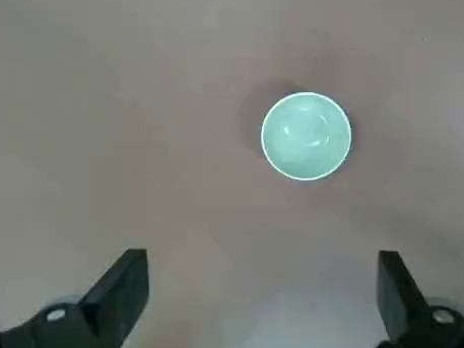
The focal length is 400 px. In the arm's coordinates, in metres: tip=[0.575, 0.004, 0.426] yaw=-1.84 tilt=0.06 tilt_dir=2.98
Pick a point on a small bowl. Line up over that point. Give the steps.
Small bowl: at (307, 136)
Going straight down, the gripper lands at: (283, 113)
Gap right in the image: about 0.034 m
Gap up in the image: about -0.034 m
Image right, in the arm's axes = (cos(yaw), sin(yaw)) = (cos(-1.84), sin(-1.84)) = (-0.266, -0.964)
Image up, in the arm's axes = (-sin(yaw), cos(yaw)) = (0.964, -0.266)
Move = gap right * image right + gap up * image up = 0.034 * (-0.266, -0.964) + (-0.034) * (0.964, -0.266) = (-0.042, -0.024) m
Goal = tip + move = (0.575, 0.004) + (-0.042, -0.024) = (0.533, -0.020) m
Distance to move = sqrt((-0.042)^2 + (-0.024)^2) = 0.048 m
Lined up to begin with (within 0.02 m)? 0.048 >= 0.02, so no
